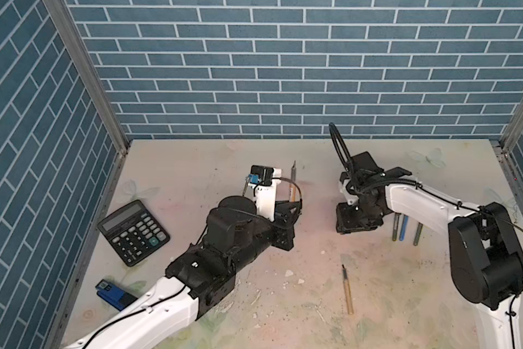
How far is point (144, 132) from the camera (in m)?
1.25
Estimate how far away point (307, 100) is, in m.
1.15
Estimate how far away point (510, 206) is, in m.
1.10
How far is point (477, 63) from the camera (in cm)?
106.2
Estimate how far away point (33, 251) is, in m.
0.85
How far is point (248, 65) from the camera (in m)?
1.06
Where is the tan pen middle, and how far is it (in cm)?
(345, 279), 95.0 cm
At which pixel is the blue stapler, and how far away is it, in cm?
(106, 291), 90.0 cm
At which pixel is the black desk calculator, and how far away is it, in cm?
(132, 231), 100.7 cm
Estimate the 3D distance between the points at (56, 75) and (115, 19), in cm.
19.0
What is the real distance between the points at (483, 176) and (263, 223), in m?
0.77
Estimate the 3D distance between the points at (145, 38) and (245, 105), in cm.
31.0
